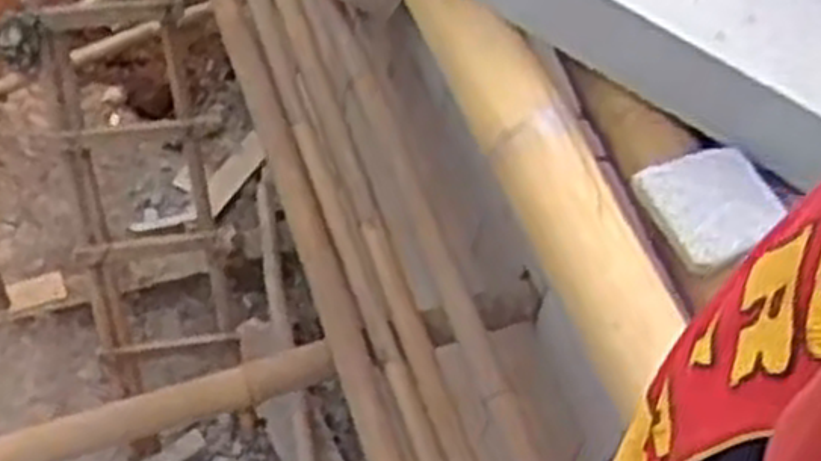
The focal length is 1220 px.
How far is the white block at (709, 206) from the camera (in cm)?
84.7
